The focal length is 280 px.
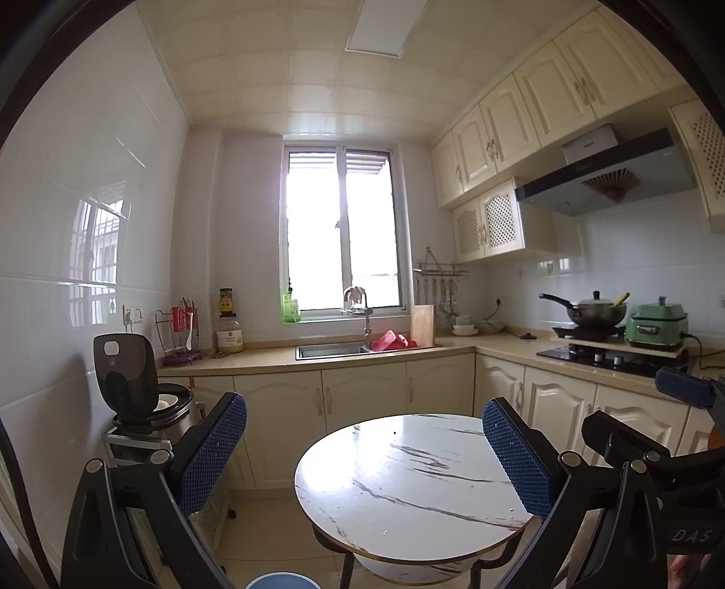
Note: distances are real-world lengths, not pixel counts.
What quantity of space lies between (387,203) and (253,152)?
1102 mm

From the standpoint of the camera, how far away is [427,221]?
6.821 feet

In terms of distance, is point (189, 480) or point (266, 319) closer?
point (189, 480)

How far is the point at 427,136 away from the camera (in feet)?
6.449

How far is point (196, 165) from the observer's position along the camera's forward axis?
4.739 ft

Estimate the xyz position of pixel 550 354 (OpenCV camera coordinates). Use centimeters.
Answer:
(81.6, 16.2, 109.4)

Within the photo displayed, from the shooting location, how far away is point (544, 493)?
0.064 m

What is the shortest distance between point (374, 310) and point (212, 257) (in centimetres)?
115.6

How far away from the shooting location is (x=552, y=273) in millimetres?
1572

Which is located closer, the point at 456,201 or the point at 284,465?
the point at 284,465

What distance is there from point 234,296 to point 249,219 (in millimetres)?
519

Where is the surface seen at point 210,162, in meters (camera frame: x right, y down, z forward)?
(-1.025, -1.021, 1.474)

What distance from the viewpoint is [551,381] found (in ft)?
3.241

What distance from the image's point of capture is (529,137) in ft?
3.479

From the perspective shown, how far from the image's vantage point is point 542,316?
5.534ft

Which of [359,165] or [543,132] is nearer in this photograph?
[543,132]

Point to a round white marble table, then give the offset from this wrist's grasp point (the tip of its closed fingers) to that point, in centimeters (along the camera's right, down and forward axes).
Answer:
(407, 490), offset (7.3, 28.1, 33.0)

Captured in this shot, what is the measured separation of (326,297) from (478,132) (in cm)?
152.6
